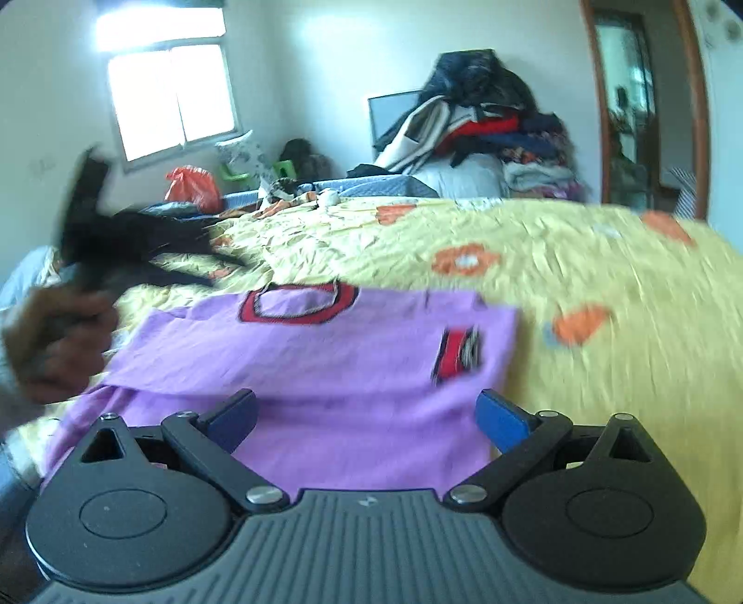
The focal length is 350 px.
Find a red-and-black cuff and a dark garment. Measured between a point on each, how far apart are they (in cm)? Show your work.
Red-and-black cuff: at (458, 356), depth ≈ 28.3 cm
Dark garment: at (472, 79), depth ≈ 160.7 cm
Gap in the image plane ≈ 147.5 cm
Depth gap = 160.7 − 28.3 = 132.4 cm
Straight-line distance = √(gap in the image plane² + depth gap²) = √(147.5² + 132.4²) = 198.2 cm
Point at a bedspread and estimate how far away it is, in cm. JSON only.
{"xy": [604, 279], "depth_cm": 35.3}
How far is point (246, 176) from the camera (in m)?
2.310
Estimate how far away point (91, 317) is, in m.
0.200
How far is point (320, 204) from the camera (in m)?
0.912
